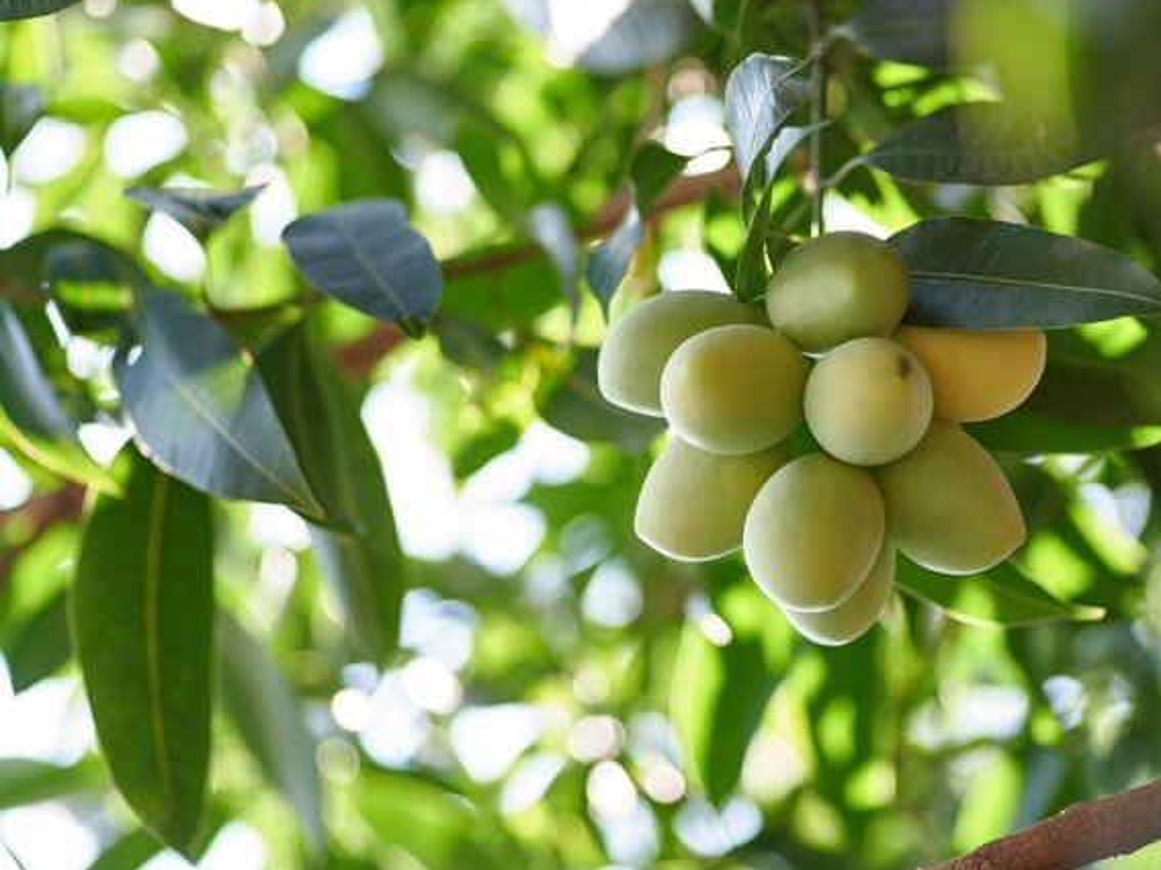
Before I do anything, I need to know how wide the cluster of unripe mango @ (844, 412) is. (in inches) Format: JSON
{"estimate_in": 5}

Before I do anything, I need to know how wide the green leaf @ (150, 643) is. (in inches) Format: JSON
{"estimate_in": 2}

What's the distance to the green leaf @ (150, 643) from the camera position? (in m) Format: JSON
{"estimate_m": 0.86}

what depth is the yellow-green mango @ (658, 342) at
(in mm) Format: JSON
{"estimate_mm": 695}

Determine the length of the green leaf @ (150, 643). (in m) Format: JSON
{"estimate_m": 0.14}

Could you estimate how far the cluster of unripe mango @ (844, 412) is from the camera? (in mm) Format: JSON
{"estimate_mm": 649}

